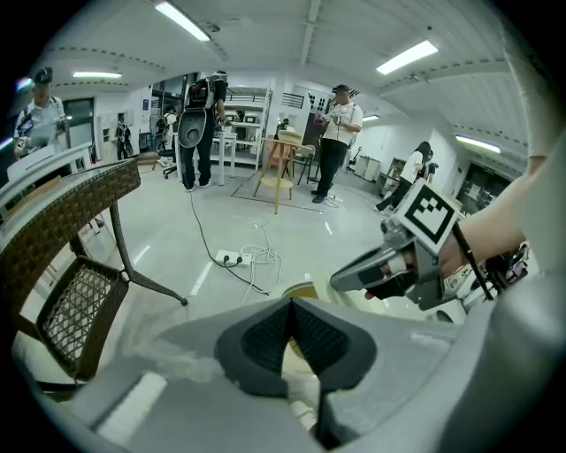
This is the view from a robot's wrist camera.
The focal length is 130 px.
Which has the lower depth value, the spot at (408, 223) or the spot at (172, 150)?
spot at (408, 223)
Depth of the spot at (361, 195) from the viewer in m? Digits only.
2.92
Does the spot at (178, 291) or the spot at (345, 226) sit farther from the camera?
spot at (345, 226)
